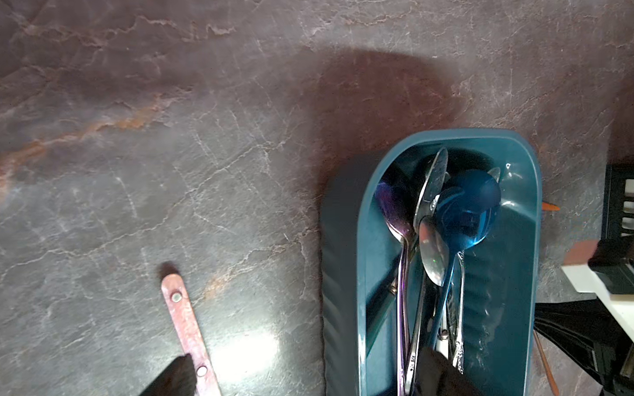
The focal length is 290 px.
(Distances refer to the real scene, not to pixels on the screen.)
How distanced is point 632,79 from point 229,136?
0.561 metres

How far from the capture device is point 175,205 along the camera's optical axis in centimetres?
16.6

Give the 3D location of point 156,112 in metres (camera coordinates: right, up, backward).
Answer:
(-0.087, 0.043, -0.157)

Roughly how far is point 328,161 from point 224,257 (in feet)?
0.302

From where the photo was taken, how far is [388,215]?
0.220 meters

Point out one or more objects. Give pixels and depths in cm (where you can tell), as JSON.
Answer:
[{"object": "pink handle", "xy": [189, 336], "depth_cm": 16.7}, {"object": "dark teal storage box", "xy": [346, 281]}]

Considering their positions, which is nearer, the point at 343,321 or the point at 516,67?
the point at 343,321

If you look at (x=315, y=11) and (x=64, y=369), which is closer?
(x=64, y=369)

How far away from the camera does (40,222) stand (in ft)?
0.453

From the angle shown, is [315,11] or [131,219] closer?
[131,219]

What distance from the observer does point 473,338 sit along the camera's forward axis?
271 millimetres

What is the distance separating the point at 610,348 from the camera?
0.819 ft

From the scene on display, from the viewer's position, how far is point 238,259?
0.609ft

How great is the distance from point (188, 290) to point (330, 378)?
11.4cm

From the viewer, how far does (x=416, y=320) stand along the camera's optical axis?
251 millimetres

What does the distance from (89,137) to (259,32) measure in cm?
10.8

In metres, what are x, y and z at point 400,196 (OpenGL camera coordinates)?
(0.062, 0.001, -0.224)

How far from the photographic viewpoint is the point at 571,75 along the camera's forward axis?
34.8cm
